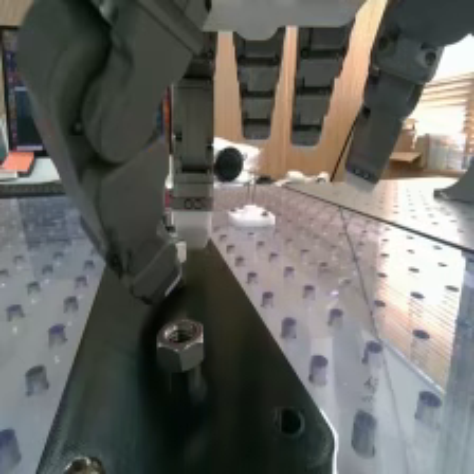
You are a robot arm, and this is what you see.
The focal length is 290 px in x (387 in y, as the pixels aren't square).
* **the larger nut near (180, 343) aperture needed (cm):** 1.2
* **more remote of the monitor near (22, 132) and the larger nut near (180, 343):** monitor
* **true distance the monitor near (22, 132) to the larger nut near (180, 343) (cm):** 117.8
